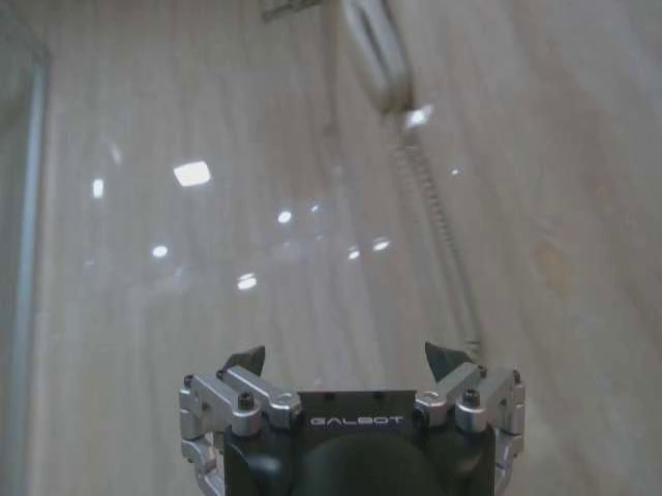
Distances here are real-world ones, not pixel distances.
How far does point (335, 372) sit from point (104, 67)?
116.3 centimetres

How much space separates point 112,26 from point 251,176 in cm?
76.8

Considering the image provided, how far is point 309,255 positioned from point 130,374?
0.55 meters

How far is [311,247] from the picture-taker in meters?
1.01

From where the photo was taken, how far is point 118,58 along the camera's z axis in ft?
3.99

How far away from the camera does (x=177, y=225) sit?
1.04m

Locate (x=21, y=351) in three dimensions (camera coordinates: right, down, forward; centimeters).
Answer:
(-88.5, 20.6, 93.6)

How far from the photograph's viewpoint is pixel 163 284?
0.98 meters

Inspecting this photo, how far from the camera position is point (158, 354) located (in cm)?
92.6

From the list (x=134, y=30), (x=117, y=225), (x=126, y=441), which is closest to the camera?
(x=126, y=441)

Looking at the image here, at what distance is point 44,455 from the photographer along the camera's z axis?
86.1 centimetres

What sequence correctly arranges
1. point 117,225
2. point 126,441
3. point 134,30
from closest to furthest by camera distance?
1. point 126,441
2. point 117,225
3. point 134,30

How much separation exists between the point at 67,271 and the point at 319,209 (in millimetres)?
772

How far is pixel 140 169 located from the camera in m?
1.09

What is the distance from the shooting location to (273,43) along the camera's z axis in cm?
119.4

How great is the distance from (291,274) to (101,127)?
777mm

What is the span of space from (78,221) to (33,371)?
0.34 meters

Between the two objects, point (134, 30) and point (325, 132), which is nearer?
point (325, 132)

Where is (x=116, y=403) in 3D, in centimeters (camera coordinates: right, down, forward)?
(-58.7, 30.0, 89.1)

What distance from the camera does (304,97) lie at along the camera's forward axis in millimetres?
1120

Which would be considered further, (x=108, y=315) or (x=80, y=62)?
(x=80, y=62)

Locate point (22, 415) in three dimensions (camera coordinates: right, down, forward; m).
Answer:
(-0.837, 0.324, 0.889)
